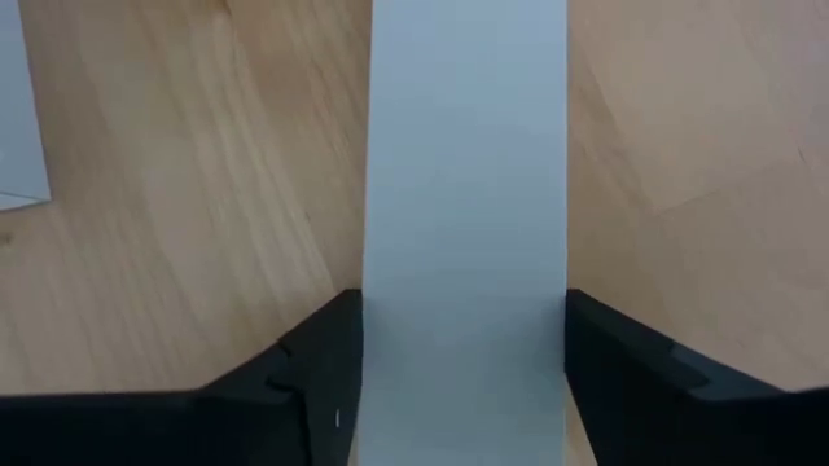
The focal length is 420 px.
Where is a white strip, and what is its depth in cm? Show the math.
Location: (464, 282)
Edge pixels: (367, 232), (565, 233)
Size in the image = √((565 - 367)² + (233 - 232)²) = 198 px
Physical size ≈ 4.8 cm
Distance = focal length × physical size / size in the image = 420 × 4.8 / 198 = 10.2 cm
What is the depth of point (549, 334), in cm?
10.2
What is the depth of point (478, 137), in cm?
10.4
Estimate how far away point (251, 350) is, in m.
0.11
